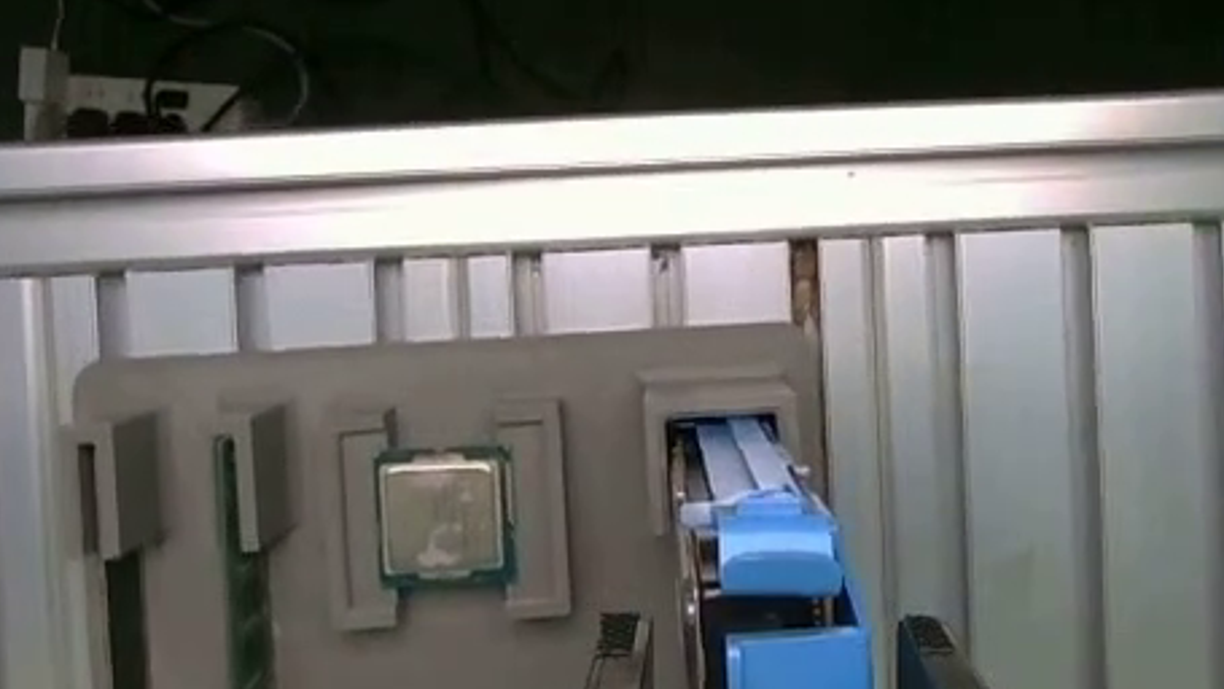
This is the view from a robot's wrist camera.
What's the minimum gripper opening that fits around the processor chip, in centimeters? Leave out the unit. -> 3.4
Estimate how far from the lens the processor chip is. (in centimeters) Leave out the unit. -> 28.4
